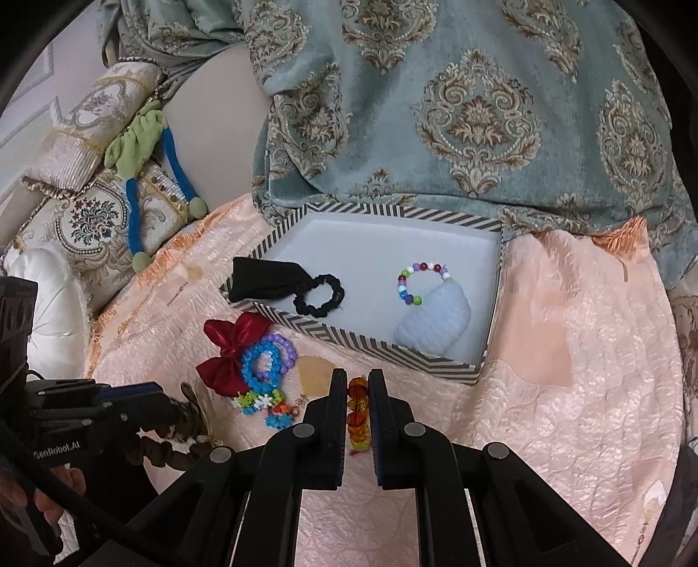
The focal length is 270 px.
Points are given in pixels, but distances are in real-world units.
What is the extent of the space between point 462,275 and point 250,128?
0.60 meters

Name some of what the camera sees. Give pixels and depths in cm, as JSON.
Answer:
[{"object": "striped box", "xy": [374, 344], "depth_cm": 23.4}]

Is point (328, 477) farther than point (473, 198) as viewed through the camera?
No

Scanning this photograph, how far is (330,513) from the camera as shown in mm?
161

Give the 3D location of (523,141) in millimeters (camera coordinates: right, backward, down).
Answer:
(265, -292, -260)

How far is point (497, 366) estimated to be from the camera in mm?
206

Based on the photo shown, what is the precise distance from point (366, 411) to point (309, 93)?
53.6 cm

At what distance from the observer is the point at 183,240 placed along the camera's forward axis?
1.833 ft

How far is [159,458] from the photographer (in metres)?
0.14

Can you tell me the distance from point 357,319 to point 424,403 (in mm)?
120

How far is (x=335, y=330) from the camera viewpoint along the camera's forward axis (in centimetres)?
24.8

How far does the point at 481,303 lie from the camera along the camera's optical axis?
270 millimetres

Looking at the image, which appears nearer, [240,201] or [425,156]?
[425,156]

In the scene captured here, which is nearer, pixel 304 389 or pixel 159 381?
pixel 304 389

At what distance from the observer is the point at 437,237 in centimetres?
36.0

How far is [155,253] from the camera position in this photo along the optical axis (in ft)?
2.16

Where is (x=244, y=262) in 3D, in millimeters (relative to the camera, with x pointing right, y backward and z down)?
(-131, -306, -58)

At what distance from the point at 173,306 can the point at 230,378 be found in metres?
0.26
